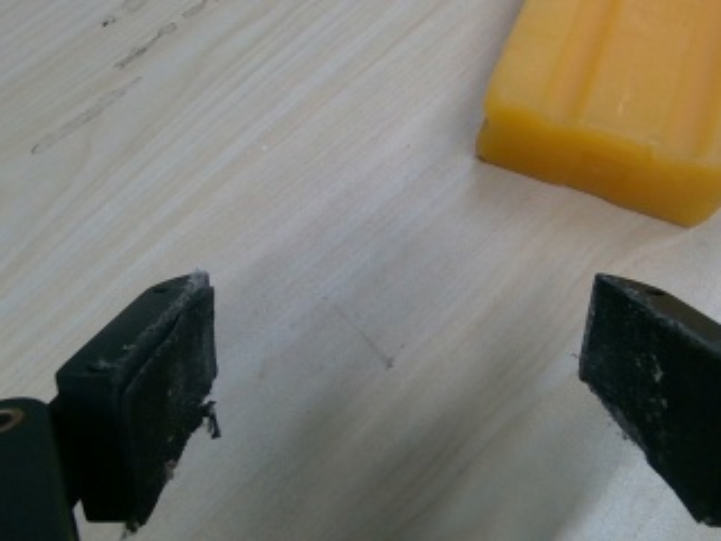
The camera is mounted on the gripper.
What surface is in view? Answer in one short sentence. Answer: It is a pale surface with a wood grain pattern.
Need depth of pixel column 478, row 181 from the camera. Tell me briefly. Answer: 15.3 centimetres, roughly.
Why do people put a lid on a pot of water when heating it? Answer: To make it boil faster
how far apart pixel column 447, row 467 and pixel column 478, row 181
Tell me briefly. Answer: 8.5 centimetres or so.
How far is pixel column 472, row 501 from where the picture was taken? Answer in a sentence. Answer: I'd say 12.2 centimetres.
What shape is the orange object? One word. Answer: Rectangular
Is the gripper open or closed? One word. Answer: Open
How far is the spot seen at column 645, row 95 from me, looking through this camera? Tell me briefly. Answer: 12.5 centimetres, roughly.
